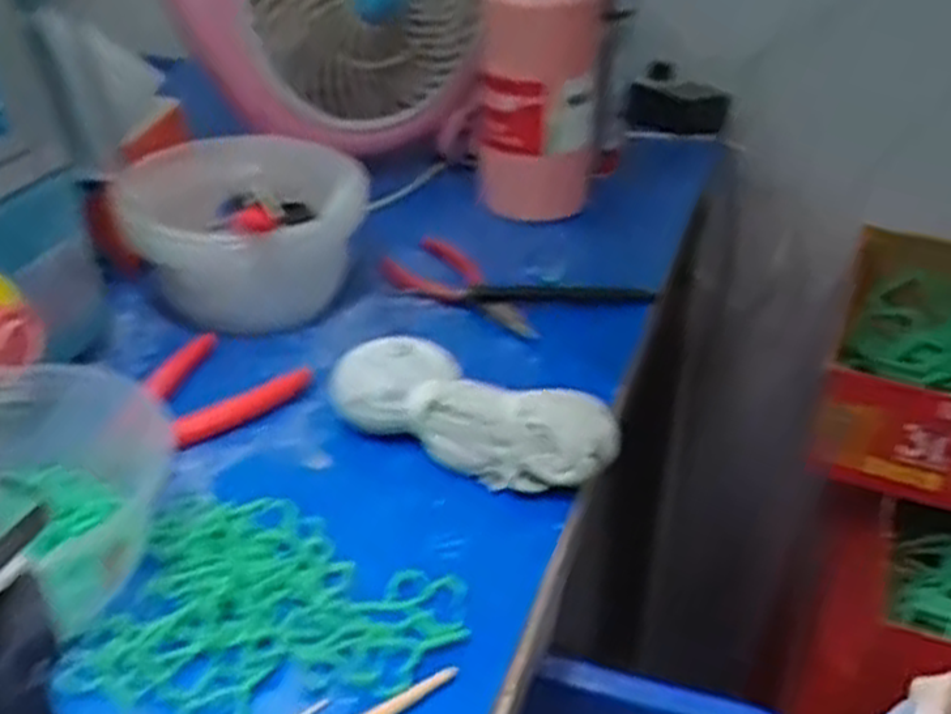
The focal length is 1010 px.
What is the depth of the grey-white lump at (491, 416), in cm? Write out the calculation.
Edges: (331, 373), (608, 466)
Real span ≈ 13.8 cm
Span in pixels = √((608 - 331)² + (466 - 373)²) = 292 px
Distance from the camera = focal length · real span / span in pixels = 1010 · 13.8 / 292 = 47.7 cm
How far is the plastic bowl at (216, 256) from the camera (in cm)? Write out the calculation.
Edges: (109, 197), (369, 197)
Real span ≈ 14.7 cm
Span in pixels = 369 - 109 = 260 px
Distance from the camera = focal length · real span / span in pixels = 1010 · 14.7 / 260 = 57.1 cm
